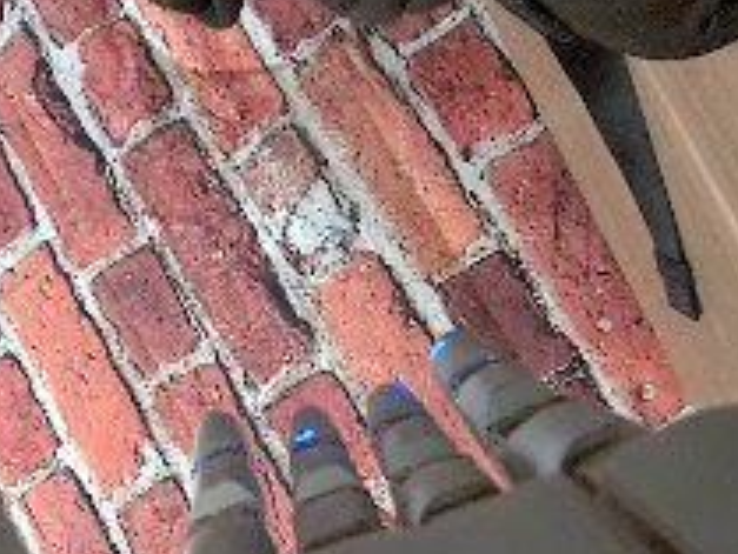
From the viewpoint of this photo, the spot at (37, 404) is 56.7 cm away.
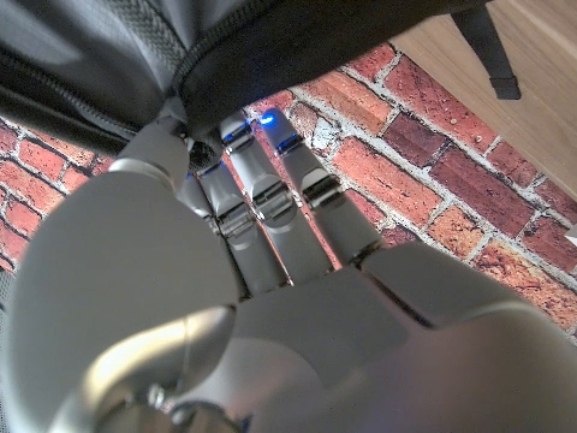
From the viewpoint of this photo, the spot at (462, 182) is 50.2 cm away.
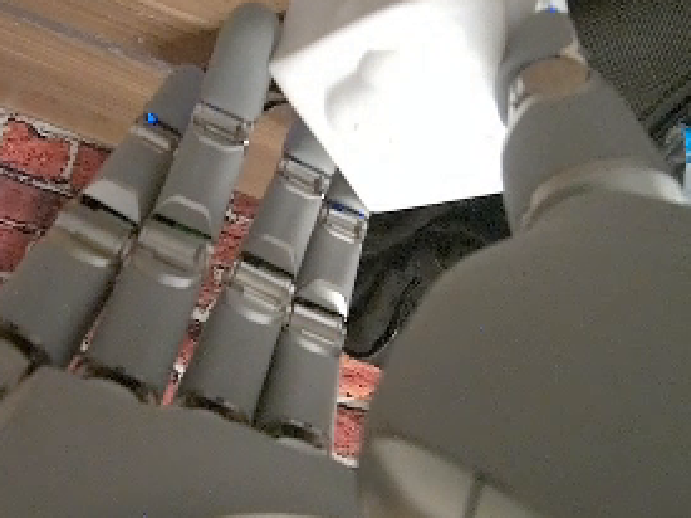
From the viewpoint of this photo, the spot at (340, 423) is 77.4 cm away.
